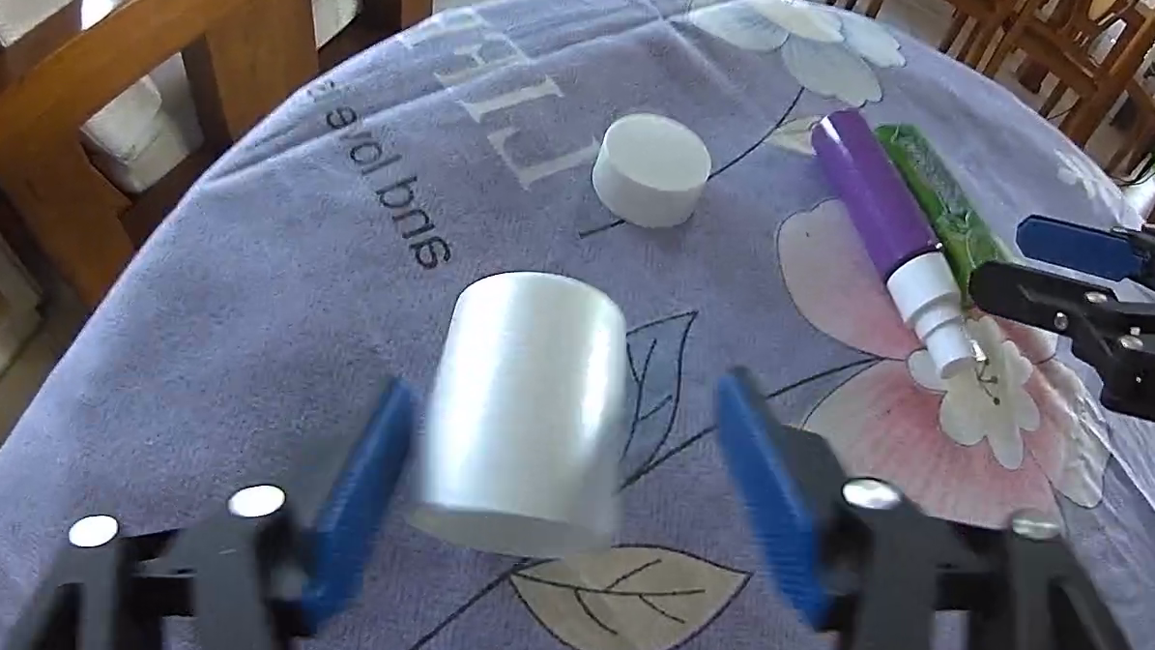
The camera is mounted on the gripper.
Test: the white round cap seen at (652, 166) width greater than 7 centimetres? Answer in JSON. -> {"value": false}
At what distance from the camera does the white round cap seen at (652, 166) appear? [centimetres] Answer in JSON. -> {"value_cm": 16.7}
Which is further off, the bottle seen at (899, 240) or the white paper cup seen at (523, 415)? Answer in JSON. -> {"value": "bottle"}
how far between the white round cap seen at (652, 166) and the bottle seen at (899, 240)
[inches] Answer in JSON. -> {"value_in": 3.2}
